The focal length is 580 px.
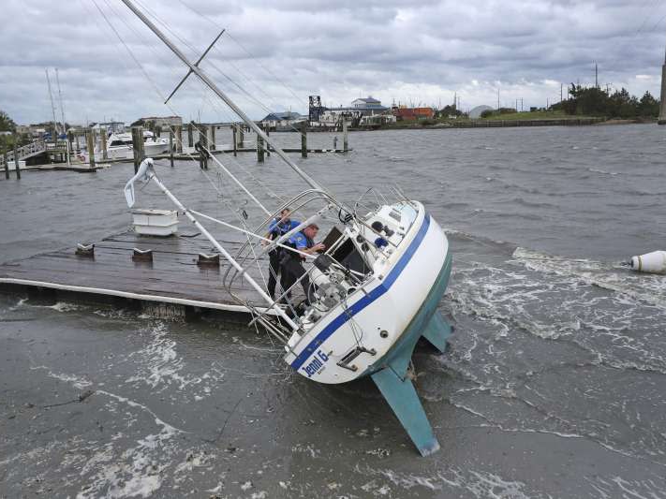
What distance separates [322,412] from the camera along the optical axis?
22.4ft

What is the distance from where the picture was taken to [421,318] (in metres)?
6.45

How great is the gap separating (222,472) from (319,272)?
234 cm

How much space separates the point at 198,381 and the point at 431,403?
3068 millimetres

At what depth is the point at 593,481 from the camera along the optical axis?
220 inches

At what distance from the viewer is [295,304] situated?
28.2 feet

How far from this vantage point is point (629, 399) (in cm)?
712

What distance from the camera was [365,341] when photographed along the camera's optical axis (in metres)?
5.96

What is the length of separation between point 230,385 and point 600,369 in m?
5.01

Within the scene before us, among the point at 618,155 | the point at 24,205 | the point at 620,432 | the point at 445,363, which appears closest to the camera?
the point at 620,432

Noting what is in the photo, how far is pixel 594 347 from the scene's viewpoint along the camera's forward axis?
338 inches

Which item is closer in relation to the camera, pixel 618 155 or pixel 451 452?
pixel 451 452

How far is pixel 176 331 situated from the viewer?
30.2 feet

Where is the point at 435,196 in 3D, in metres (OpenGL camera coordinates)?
(4.51, 2.36, -25.54)

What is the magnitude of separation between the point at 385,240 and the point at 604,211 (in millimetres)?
15913

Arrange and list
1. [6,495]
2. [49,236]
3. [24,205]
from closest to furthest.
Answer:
[6,495], [49,236], [24,205]

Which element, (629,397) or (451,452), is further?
(629,397)

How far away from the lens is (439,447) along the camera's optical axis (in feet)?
20.1

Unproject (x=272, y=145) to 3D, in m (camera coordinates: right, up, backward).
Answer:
(-0.86, 1.46, -8.07)

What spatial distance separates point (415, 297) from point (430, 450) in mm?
1600

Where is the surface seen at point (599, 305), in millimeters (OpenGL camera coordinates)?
(4724, -998, -10326)

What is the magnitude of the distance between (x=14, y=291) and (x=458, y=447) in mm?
9010

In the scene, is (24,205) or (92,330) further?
(24,205)
